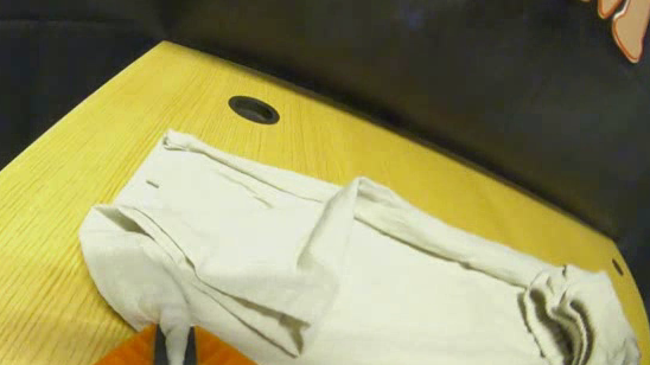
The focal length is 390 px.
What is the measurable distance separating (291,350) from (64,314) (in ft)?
0.344

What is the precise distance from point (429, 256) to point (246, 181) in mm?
152

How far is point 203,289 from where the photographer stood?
0.541ft

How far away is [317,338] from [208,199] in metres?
0.112

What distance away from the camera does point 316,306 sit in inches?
7.33

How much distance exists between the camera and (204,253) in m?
0.179

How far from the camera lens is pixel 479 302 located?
265mm

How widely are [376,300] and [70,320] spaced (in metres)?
0.165

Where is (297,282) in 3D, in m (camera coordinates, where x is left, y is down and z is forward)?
(0.012, 0.059, 0.194)

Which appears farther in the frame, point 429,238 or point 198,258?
point 429,238

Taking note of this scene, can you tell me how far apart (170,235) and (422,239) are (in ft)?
0.604

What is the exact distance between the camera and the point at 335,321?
0.190m

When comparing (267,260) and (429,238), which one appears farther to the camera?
(429,238)

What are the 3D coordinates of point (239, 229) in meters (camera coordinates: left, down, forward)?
(0.048, 0.030, 0.209)

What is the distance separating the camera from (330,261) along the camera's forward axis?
0.215 metres

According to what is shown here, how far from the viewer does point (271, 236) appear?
0.707 feet

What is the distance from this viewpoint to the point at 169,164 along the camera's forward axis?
0.749 feet

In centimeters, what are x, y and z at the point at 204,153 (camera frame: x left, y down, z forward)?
(8.2, -2.3, 25.1)

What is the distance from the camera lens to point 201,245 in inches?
7.16

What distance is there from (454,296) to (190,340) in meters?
0.200
